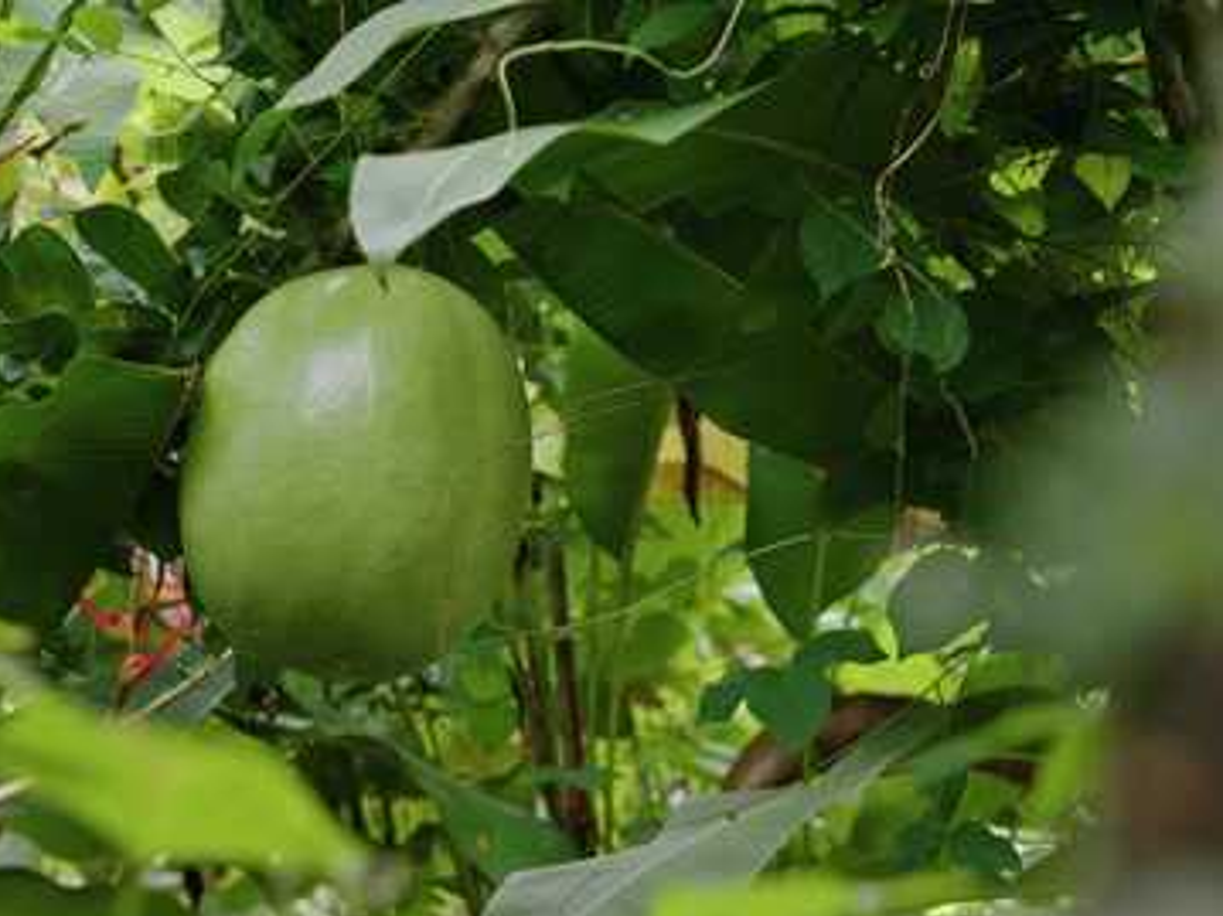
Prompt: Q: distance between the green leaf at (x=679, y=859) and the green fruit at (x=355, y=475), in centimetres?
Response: Approx. 28.6 centimetres

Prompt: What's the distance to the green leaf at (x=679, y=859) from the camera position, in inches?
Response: Approx. 89.6 inches

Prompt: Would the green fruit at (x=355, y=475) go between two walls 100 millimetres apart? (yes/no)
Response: No

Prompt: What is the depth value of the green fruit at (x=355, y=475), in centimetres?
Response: Approx. 217.4 centimetres

